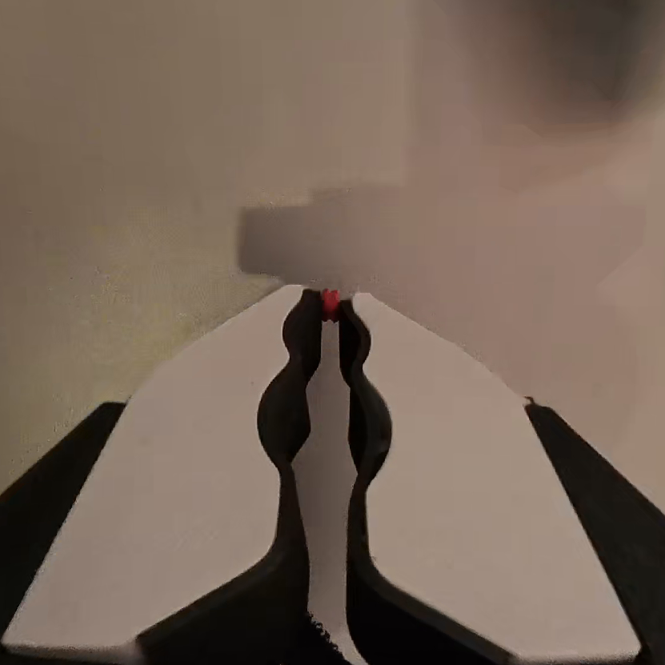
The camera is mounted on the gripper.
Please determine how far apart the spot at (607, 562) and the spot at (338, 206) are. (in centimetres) 11.0 cm
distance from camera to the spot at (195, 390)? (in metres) 0.097 m
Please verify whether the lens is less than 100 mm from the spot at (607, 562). yes
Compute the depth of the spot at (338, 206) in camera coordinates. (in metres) 0.162 m
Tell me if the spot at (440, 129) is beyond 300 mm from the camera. no
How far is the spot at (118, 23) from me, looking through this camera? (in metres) 0.150 m
